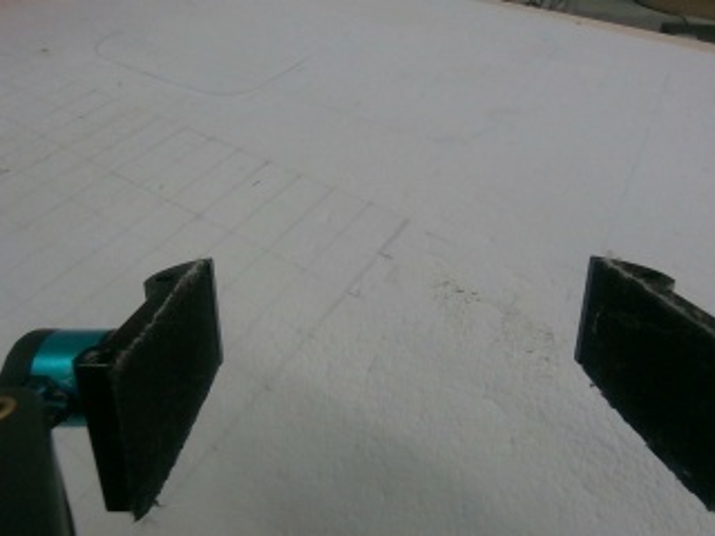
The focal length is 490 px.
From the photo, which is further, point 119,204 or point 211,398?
point 119,204

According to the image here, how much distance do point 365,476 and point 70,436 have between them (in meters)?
0.09

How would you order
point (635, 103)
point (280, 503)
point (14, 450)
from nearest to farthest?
point (14, 450) → point (280, 503) → point (635, 103)

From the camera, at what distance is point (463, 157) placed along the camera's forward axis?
9.50 inches

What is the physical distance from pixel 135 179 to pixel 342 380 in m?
0.15

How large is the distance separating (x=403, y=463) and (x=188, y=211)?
141 mm

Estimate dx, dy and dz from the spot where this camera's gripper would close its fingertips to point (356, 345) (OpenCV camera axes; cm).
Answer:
(-0.7, 2.0, 5.4)

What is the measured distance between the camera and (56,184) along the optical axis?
226 mm

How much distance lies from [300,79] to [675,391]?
0.27 m

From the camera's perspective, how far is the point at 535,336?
0.17 meters

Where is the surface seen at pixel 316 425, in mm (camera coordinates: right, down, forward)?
(-13, 48, 146)

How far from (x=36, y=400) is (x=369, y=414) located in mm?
104

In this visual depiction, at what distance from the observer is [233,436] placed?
144 mm

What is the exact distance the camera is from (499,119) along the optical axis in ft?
0.87

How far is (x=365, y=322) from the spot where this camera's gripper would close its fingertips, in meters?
0.06

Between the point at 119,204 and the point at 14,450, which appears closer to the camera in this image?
the point at 14,450

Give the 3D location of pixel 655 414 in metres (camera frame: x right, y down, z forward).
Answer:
(0.048, 0.024, 0.079)

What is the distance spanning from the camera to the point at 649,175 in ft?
0.77

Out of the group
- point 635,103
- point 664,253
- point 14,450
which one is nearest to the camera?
point 14,450

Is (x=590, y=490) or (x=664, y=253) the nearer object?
(x=590, y=490)

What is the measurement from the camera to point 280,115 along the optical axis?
0.27 meters

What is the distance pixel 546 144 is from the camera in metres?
0.25

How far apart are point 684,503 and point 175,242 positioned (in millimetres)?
192

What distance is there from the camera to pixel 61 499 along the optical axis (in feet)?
0.16

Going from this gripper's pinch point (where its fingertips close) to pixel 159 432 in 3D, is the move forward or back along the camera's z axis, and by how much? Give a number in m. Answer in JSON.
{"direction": "back", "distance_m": 0.039}

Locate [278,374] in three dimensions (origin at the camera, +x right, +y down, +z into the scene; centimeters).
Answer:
(-2.6, 3.5, 15.8)

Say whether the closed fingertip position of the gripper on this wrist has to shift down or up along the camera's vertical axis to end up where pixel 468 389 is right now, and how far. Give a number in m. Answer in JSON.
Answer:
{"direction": "down", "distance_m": 0.032}
